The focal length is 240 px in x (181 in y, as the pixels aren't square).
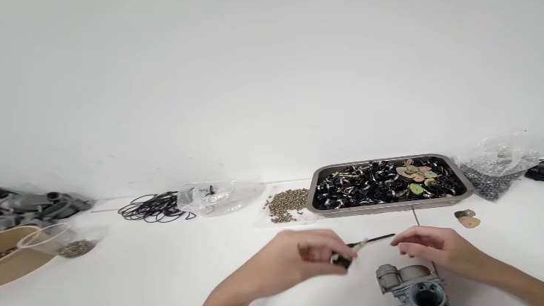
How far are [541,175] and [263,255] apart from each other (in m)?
0.554

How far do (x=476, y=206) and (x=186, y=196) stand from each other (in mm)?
607

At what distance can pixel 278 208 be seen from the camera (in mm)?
526

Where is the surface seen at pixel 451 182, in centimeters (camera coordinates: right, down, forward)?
(33.5, 6.6, 37.3)

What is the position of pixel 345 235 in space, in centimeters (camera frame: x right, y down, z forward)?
(11.0, 17.6, 35.6)

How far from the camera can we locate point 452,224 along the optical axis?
0.311 metres

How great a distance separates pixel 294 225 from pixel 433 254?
0.890ft

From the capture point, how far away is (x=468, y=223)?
0.300 m

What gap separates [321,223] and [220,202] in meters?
0.245

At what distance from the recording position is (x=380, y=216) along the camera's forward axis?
39.1cm

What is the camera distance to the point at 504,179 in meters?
0.326

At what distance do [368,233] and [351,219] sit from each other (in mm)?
63

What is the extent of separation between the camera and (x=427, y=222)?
338 mm

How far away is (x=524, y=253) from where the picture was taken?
21.6 cm

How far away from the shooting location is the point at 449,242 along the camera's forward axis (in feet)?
0.705

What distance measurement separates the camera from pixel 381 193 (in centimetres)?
39.6

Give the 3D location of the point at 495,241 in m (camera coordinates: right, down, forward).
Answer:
(0.330, 0.172, 0.252)

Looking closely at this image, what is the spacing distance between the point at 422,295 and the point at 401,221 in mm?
186
